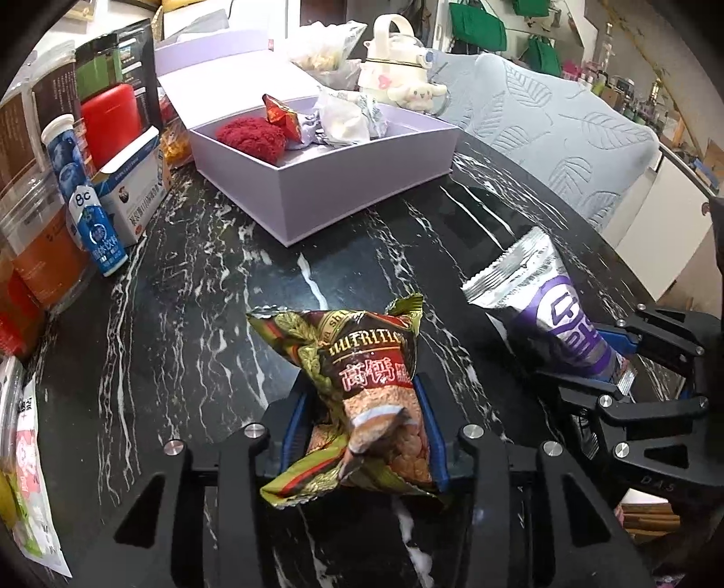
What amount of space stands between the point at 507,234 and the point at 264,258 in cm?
20.1

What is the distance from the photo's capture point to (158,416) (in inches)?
4.23

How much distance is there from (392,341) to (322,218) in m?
0.14

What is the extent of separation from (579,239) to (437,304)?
8.85 inches

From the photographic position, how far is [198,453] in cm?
6.5

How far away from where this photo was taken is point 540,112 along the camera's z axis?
0.36 meters

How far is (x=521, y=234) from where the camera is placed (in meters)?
0.22

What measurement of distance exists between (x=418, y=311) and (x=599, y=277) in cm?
22.4

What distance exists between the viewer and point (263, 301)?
0.16m

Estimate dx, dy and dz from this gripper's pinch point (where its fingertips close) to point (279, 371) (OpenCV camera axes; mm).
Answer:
(-40, -2, 1)

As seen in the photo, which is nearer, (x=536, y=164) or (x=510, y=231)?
(x=510, y=231)

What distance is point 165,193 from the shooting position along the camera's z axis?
0.777 feet

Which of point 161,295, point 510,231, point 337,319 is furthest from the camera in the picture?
point 510,231

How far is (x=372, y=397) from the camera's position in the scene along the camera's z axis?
0.221ft

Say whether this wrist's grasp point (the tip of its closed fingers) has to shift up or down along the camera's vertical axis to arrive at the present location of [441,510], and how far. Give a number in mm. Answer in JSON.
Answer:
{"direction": "down", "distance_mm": 54}

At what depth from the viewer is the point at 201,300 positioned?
15.5cm

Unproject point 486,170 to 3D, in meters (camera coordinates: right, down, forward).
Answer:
(0.166, -0.178, 0.308)

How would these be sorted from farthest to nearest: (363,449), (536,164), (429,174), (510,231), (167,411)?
(536,164)
(429,174)
(510,231)
(167,411)
(363,449)

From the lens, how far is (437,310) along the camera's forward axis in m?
0.16

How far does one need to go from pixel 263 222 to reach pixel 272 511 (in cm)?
18.9

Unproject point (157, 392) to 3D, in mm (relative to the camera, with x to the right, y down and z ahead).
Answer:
(-110, 47, 115)

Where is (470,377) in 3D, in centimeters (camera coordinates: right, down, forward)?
(5.7, 3.8, 13.4)

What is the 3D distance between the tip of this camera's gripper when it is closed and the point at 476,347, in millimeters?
68

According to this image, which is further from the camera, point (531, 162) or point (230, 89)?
point (531, 162)

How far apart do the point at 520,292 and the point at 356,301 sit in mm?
90

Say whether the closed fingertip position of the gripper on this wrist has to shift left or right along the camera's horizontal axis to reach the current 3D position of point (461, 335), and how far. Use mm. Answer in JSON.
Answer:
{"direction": "right", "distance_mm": 57}

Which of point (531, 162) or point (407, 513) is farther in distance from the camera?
point (531, 162)
